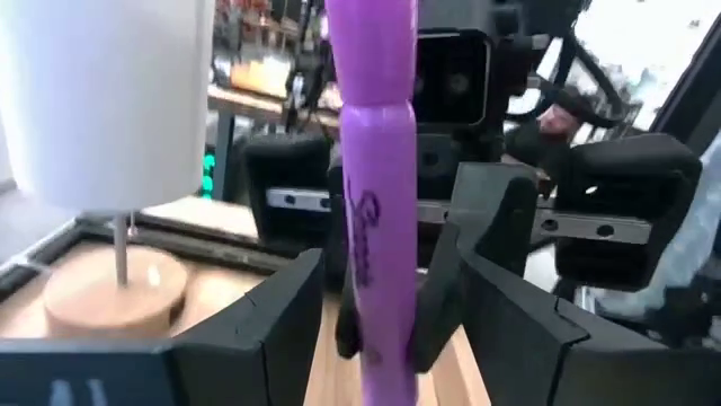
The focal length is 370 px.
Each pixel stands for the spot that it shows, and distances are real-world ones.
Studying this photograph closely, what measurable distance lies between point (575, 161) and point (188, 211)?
2.044ft

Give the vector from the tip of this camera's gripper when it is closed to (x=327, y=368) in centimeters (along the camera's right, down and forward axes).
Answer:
(-5.3, 17.3, 32.4)

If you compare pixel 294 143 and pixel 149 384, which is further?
pixel 294 143

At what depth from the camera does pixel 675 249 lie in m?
0.607

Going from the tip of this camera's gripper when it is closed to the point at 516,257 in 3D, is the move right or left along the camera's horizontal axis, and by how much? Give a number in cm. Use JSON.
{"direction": "right", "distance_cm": 5.1}

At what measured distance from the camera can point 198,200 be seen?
2.227 feet

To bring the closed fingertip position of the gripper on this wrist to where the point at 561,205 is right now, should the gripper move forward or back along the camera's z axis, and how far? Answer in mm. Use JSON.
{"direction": "forward", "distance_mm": 51}

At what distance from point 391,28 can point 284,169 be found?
116mm

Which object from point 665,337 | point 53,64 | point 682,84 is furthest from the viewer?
point 665,337

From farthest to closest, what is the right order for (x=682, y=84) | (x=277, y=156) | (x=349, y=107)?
(x=682, y=84), (x=277, y=156), (x=349, y=107)

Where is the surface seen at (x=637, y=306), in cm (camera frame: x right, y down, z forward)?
(49.9, 18.0, 65.8)

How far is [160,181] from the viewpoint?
0.327 m

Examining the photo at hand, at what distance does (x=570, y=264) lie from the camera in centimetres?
16.9

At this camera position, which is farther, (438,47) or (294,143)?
(294,143)

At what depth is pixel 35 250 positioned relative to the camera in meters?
0.454

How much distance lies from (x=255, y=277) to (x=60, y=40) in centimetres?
36.8

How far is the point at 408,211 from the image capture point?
0.094m

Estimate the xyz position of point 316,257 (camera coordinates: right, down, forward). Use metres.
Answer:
(-0.013, 0.014, 0.099)

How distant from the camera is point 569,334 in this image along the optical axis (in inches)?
2.44

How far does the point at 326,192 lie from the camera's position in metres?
0.187

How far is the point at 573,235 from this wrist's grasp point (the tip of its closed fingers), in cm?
9.4

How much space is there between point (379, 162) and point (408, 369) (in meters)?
0.062

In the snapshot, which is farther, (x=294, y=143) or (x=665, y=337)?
(x=665, y=337)

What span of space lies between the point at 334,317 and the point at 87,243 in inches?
14.21

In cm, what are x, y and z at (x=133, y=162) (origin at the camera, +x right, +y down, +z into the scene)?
(-19.4, -3.7, 30.5)

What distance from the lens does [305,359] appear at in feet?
0.280

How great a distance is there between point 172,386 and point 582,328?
0.210 ft
